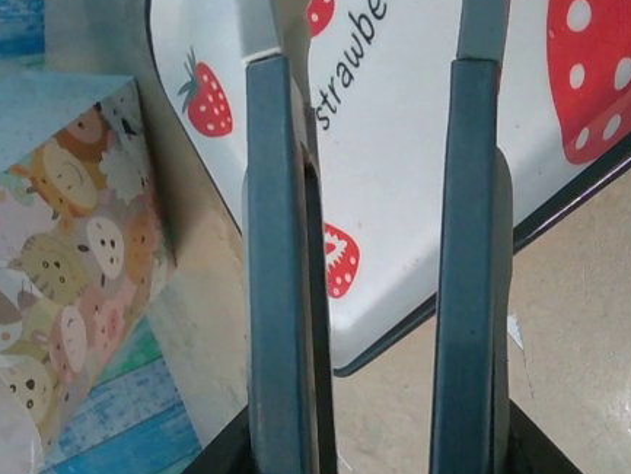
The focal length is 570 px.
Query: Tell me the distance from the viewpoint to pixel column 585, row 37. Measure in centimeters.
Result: 14.2 cm
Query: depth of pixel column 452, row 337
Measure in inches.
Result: 3.0 in
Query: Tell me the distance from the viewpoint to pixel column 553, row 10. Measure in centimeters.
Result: 14.8 cm
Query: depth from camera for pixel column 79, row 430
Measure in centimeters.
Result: 88.6 cm
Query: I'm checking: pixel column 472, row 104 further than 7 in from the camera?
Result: no
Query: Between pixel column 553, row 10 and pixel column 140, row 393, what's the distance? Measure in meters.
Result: 0.907 m
